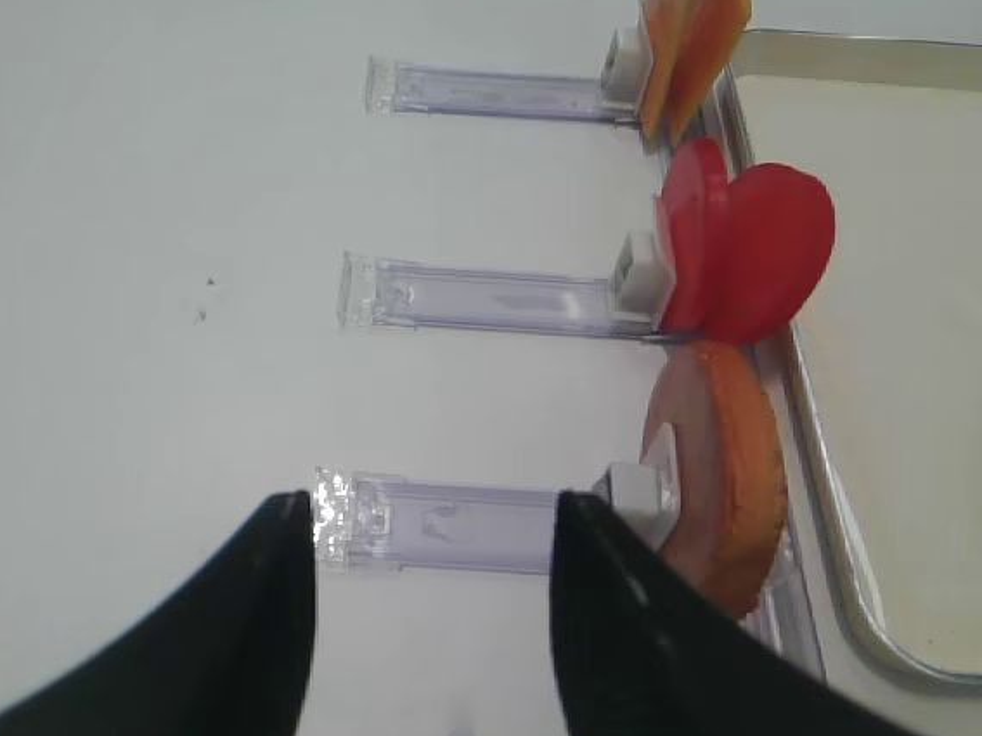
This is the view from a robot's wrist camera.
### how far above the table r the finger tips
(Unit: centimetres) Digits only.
20.0

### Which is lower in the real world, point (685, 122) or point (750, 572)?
point (685, 122)

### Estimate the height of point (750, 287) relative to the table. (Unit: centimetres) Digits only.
5.7

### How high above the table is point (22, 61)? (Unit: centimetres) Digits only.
0.0

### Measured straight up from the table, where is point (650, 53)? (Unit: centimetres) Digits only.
3.9

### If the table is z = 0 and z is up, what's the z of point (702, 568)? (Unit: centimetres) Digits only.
7.0

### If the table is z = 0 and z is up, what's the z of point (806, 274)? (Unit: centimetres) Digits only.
6.7

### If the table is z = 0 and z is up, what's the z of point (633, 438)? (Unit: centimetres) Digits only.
0.0

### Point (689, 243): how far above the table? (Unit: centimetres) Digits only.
5.9

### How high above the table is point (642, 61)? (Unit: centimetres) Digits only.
3.3

